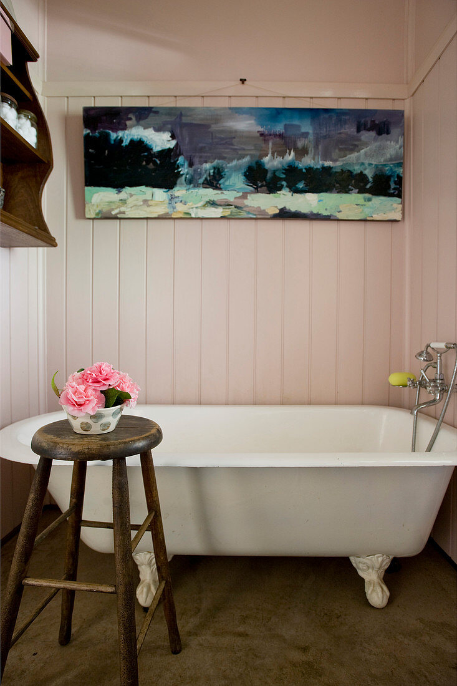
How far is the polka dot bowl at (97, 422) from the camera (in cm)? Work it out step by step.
Edges: (63, 408), (125, 405)
True size ≈ 15.7 cm
Size in pixels = √((125 − 63)² + (408 − 405)²) = 62 px
Focal length ≈ 380 px
Distance from the camera = focal length × true size ÷ size in pixels = 380 × 15.7 ÷ 62 = 96.2 cm
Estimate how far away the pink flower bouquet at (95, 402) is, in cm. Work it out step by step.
Edges: (52, 389), (139, 389)
True size ≈ 22.0 cm
Size in pixels = 139 − 52 = 87 px
Distance from the camera = focal length × true size ÷ size in pixels = 380 × 22.0 ÷ 87 = 96.1 cm
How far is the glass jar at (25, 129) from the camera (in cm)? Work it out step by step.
Edges: (20, 109), (36, 148)
True size ≈ 17.4 cm
Size in pixels = √((36 − 20)² + (148 − 109)²) = 42 px
Distance from the camera = focal length × true size ÷ size in pixels = 380 × 17.4 ÷ 42 = 157.4 cm
